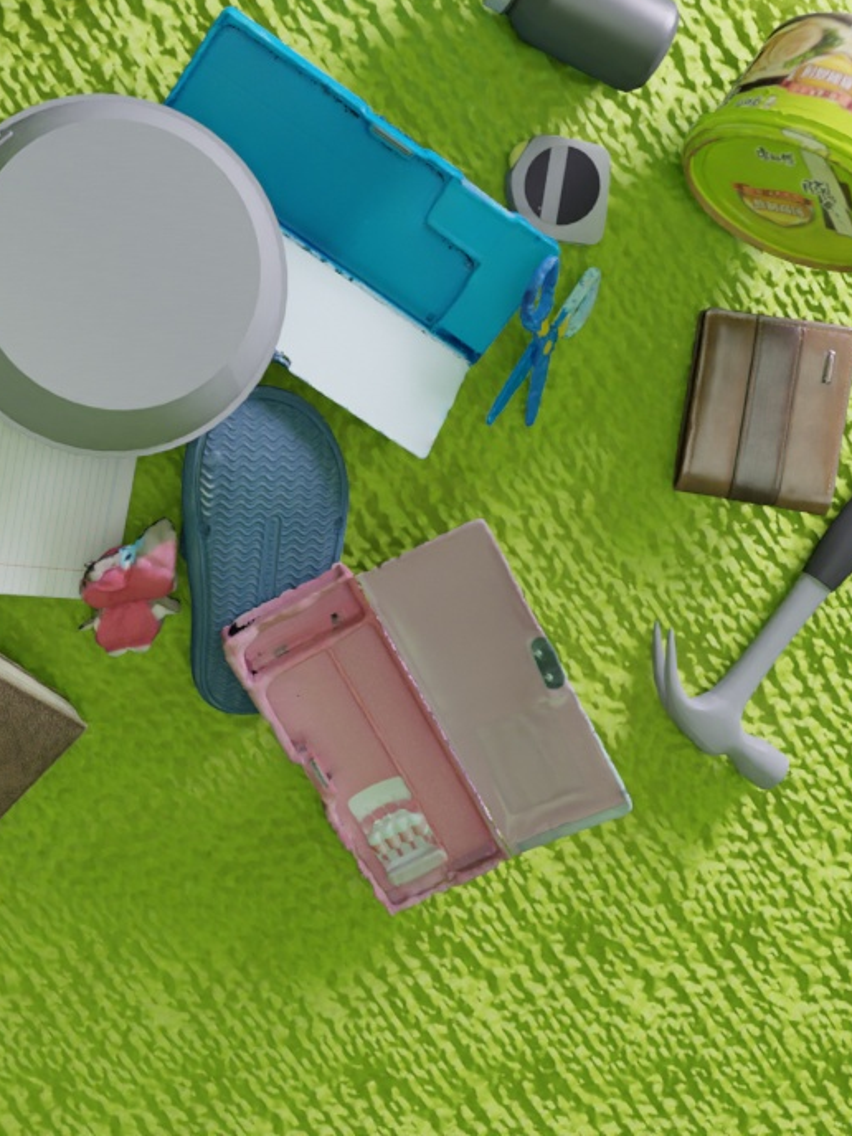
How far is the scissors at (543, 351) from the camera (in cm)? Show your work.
Opposite edges: (598, 270), (524, 420)
Real size across the view: about 10.2 cm
Apparent size = sqrt((598 - 524)^2 + (420 - 270)^2) = 167 px
Focal length: about 1520 px
Distance = focal length * real size / apparent size = 1520 * 10.2 / 167 = 92.8 cm
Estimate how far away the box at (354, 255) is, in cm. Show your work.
Opposite edges: (167, 102), (496, 340)
Real size across the view: about 24.2 cm
Apparent size = sqrt((496 - 167)^2 + (340 - 102)^2) = 406 px
Distance = focal length * real size / apparent size = 1520 * 24.2 / 406 = 90.6 cm
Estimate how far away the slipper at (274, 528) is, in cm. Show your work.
Opposite edges: (264, 384), (251, 714)
Real size across the view: about 20.2 cm
Apparent size = sqrt((264 - 251)^2 + (714 - 384)^2) = 330 px
Distance = focal length * real size / apparent size = 1520 * 20.2 / 330 = 93.0 cm
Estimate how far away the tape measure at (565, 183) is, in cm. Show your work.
Opposite edges: (559, 135), (559, 242)
Real size across the view: about 6.6 cm
Apparent size = 242 - 135 = 107 px
Distance = focal length * real size / apparent size = 1520 * 6.6 / 107 = 93.8 cm
